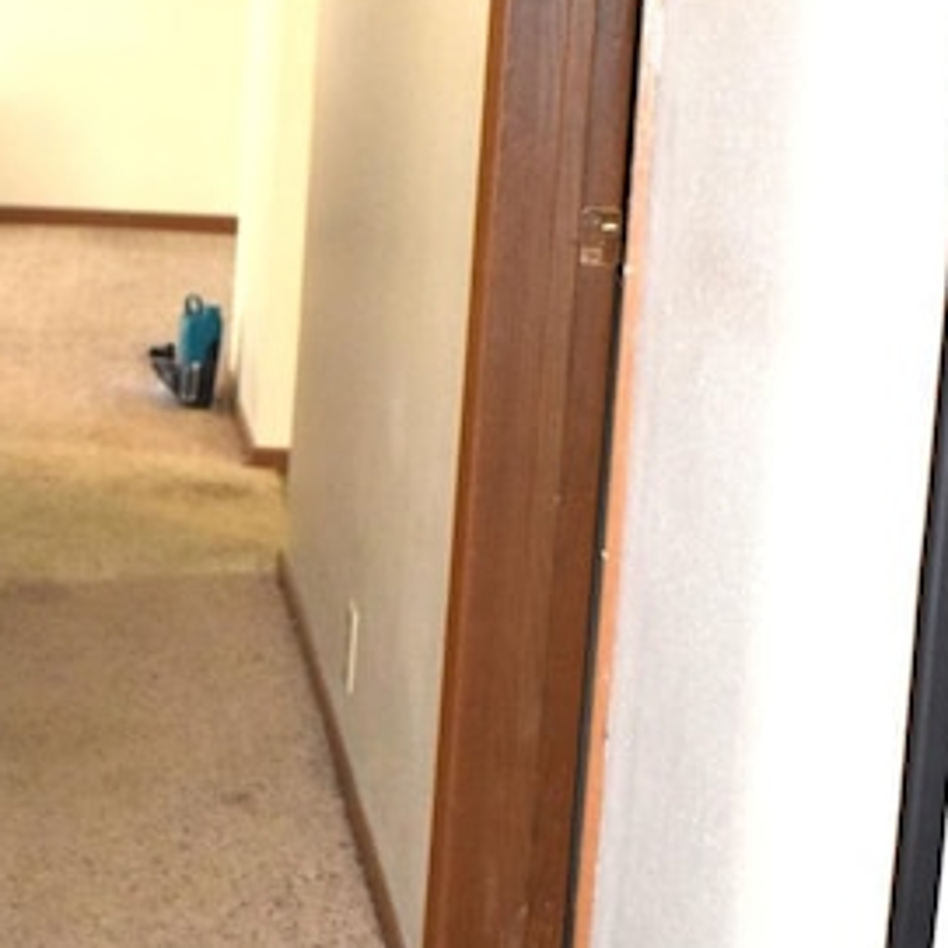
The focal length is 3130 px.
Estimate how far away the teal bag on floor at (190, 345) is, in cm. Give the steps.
Edges: (192, 295), (178, 406)
Real size: about 25.9 cm
Size in the image = sqrt((192 - 178)^2 + (406 - 295)^2) = 112 px
Distance from the camera = focal length * real size / size in the image = 3130 * 25.9 / 112 = 723.8 cm
